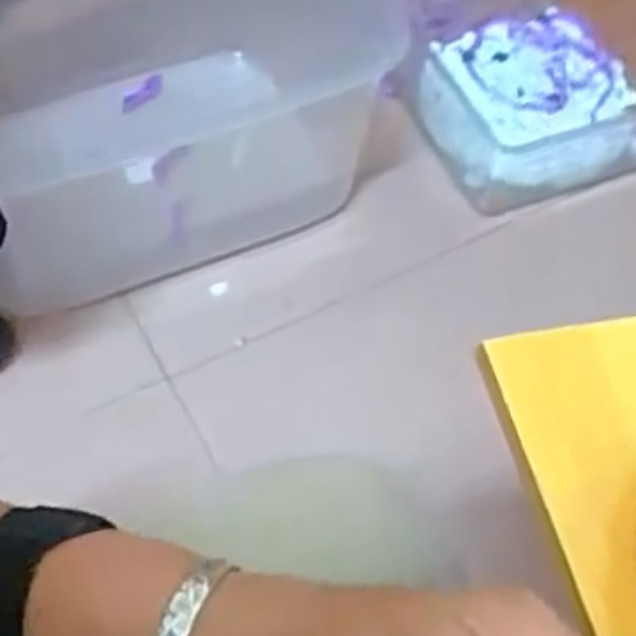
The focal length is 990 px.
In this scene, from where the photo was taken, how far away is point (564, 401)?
0.428 meters

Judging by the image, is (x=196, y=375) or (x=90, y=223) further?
(x=90, y=223)

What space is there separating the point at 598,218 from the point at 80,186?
0.575 m

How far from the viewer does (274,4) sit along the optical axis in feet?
4.351

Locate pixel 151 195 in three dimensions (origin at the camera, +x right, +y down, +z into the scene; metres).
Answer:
(-0.191, -0.140, 1.115)

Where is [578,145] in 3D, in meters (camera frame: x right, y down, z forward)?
(0.288, -0.194, 1.135)

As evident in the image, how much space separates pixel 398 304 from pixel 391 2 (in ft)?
1.579

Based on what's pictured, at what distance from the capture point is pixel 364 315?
3.431ft

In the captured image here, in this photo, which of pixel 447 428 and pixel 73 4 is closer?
pixel 447 428

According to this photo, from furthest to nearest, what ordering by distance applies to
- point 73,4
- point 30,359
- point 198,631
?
point 73,4, point 30,359, point 198,631

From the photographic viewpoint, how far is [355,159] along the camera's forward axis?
44.25 inches

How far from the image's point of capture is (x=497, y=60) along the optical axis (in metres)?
1.214

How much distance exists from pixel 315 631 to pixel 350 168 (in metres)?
0.909

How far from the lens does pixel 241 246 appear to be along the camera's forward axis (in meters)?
1.057

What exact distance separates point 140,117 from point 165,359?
334 mm

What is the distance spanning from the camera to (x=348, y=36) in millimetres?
1352

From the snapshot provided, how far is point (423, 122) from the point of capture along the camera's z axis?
1.116 meters

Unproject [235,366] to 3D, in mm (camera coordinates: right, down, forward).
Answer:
(-85, 48, 1015)

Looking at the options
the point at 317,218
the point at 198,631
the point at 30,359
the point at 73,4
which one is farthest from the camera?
the point at 73,4

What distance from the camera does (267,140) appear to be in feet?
3.659

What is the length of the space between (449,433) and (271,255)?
10.06 inches

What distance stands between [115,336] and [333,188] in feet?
1.001

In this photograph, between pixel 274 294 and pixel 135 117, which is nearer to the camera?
pixel 274 294
